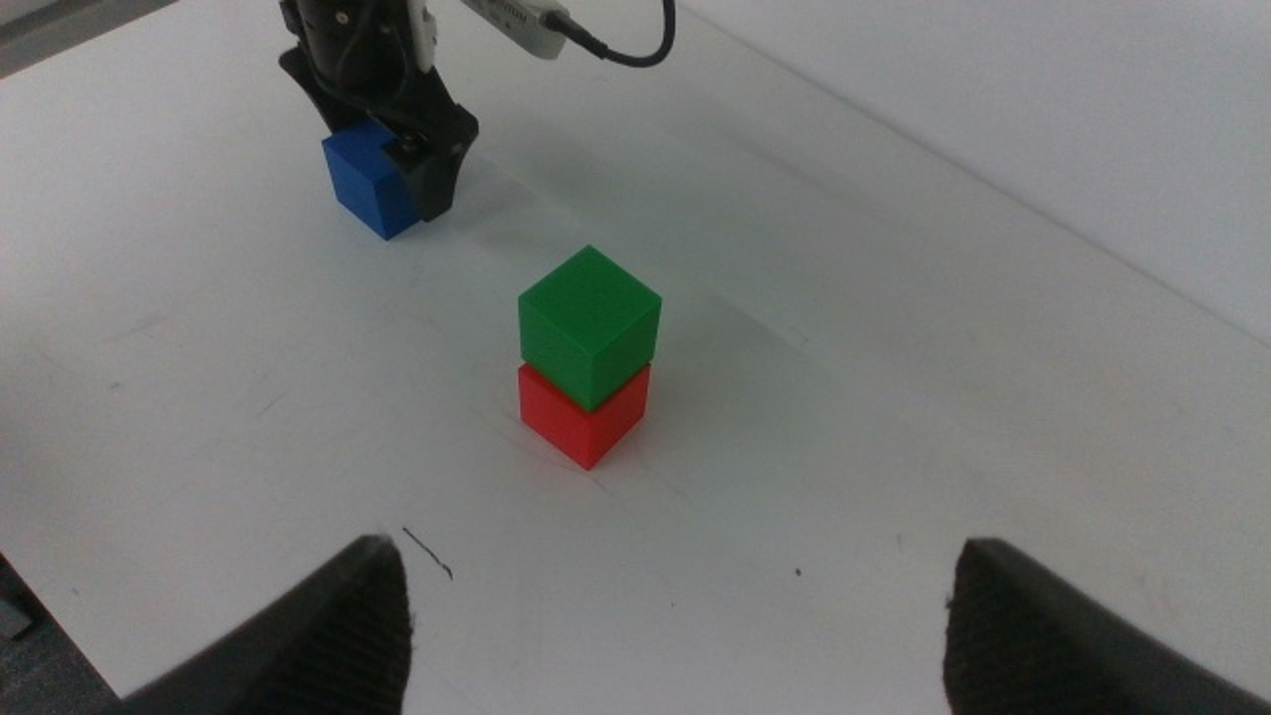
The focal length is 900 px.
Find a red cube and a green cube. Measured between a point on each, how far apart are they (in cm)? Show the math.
Red cube: pixel (584, 433), depth ≈ 46.8 cm
Green cube: pixel (588, 308), depth ≈ 42.6 cm
Gap in the image plane ≈ 6.3 cm
Depth gap = 46.8 - 42.6 = 4.2 cm
Straight-line distance = √(gap in the image plane² + depth gap²) = √(6.3² + 4.2²) = 7.6 cm
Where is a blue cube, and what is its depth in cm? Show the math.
Pixel: (372, 195)
Edges: (350, 125), (387, 238)
Size in the image = √((387 - 350)² + (238 - 125)²) = 119 px
Actual size ≈ 7.1 cm
Depth = focal length × actual size / size in the image = 900 × 7.1 / 119 = 53.7 cm
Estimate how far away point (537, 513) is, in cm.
47.8
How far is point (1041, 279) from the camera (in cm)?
59.6
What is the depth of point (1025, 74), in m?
0.60
